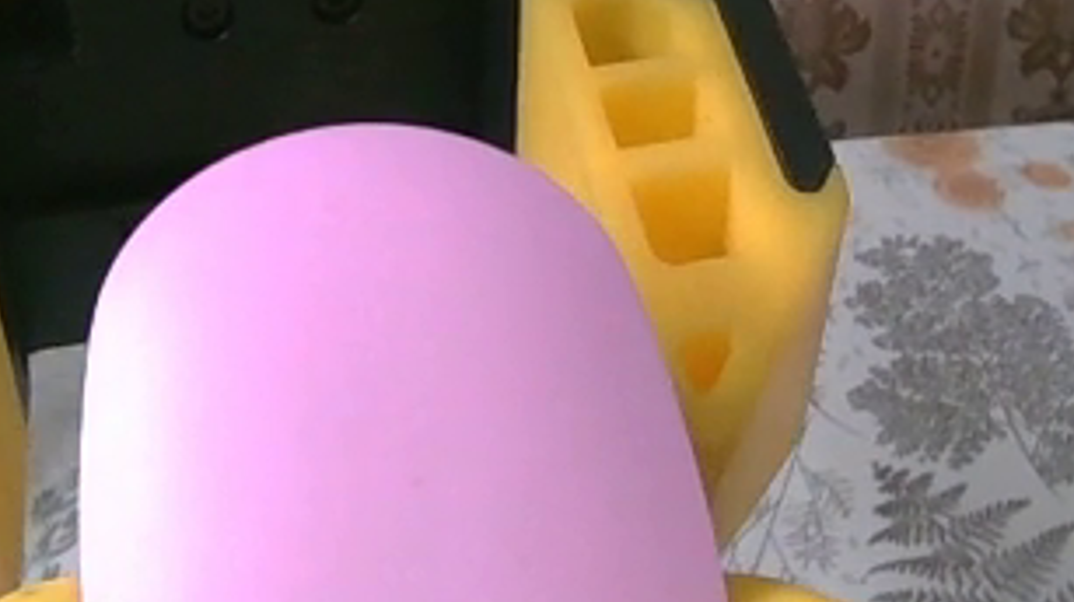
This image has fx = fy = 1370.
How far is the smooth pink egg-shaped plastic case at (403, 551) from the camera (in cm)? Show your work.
Real size ~ 3.8 cm
Opposite edges: (82, 551), (711, 551)
Size in the image = 711 - 82 = 629 px
Distance from the camera = focal length * real size / size in the image = 1370 * 3.8 / 629 = 8.3 cm
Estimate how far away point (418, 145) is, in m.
0.103
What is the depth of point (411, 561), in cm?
8.0
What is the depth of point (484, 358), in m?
0.089
